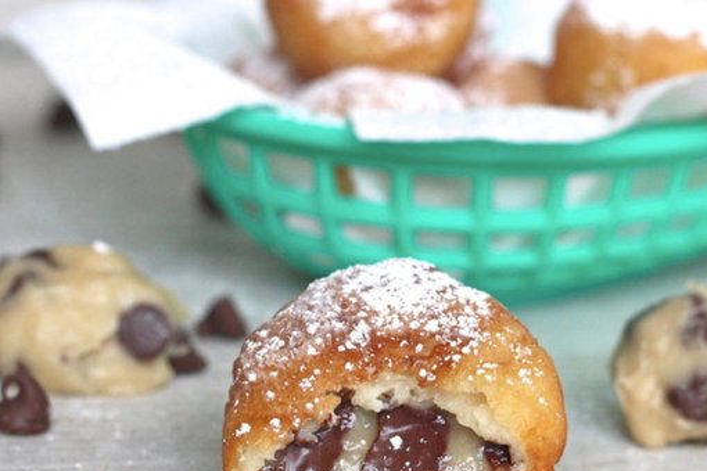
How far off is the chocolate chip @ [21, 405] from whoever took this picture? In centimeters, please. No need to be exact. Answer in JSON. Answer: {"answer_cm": 29}
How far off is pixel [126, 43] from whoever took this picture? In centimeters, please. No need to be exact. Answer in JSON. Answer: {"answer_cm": 34}
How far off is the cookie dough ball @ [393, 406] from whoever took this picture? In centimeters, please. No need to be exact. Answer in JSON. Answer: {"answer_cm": 26}
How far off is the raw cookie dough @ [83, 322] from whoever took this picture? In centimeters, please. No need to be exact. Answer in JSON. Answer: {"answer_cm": 31}
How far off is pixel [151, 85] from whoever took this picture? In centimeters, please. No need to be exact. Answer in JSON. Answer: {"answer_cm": 33}
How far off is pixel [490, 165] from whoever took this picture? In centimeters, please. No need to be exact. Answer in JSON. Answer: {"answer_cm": 32}
